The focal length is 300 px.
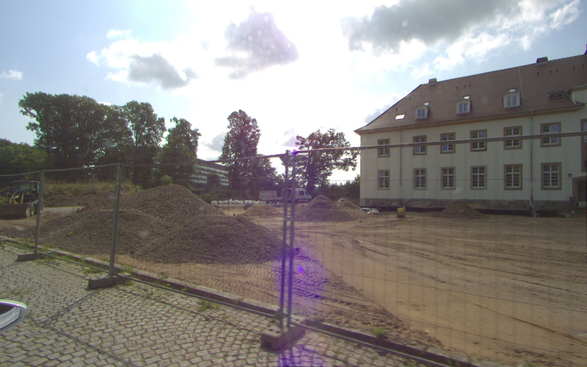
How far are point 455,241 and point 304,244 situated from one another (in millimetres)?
6718

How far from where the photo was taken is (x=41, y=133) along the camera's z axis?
79.7 m

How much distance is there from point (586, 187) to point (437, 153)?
44.8 feet

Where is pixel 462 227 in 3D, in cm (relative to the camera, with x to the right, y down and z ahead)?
(1034, 230, 1845)

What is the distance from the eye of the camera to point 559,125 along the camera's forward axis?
28597 mm

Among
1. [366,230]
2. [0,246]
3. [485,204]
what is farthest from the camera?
[485,204]

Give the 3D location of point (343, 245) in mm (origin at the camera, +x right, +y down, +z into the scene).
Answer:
(1958, 2127, 11742)

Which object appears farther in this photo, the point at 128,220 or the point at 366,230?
the point at 366,230

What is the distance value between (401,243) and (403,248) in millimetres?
1215

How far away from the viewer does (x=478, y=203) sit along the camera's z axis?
32.1 m

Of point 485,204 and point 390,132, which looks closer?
point 485,204

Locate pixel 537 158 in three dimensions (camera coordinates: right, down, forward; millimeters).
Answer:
(23799, -2887, 29383)

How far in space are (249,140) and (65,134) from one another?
46.3 m

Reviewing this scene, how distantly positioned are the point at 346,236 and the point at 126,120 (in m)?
83.0

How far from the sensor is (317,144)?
213ft

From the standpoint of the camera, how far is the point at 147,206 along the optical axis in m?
11.9

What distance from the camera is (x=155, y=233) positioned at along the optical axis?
10293 mm

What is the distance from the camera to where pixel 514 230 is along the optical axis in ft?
57.4

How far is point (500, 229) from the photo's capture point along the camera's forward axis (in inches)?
706

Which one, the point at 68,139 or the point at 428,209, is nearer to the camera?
the point at 428,209

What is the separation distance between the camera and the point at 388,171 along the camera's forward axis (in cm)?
3748

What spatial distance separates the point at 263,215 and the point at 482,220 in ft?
61.7

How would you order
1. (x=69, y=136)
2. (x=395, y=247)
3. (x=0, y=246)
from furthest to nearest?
(x=69, y=136), (x=395, y=247), (x=0, y=246)
